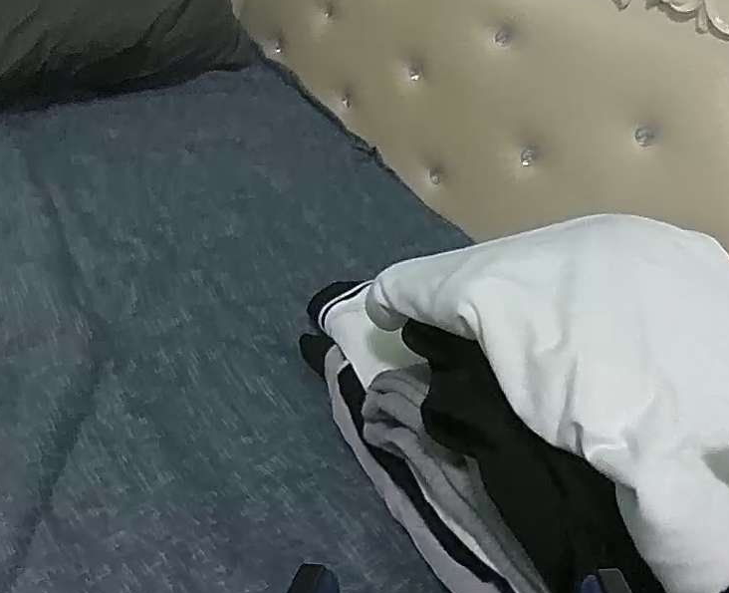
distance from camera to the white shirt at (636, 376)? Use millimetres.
It's roughly 268 mm from the lens.

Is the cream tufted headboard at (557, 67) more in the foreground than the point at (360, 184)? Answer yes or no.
yes

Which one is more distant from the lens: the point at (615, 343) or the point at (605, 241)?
Farther: the point at (605, 241)

